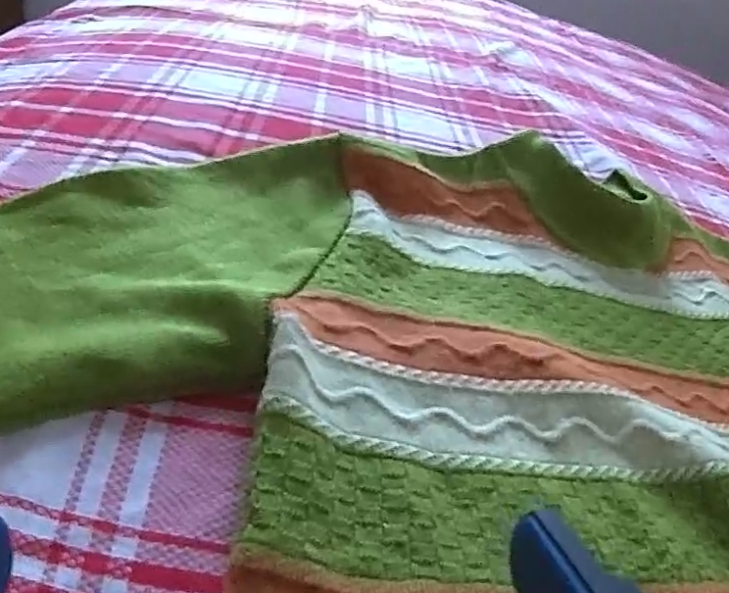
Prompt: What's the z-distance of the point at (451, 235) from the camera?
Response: Its depth is about 32.6 cm.

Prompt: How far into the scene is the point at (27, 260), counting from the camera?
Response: The camera is 22.0 cm from the point at (27, 260).

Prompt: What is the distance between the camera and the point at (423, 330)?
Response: Depth: 25.0 cm.

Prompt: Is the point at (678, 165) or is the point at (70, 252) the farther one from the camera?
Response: The point at (678, 165) is further.

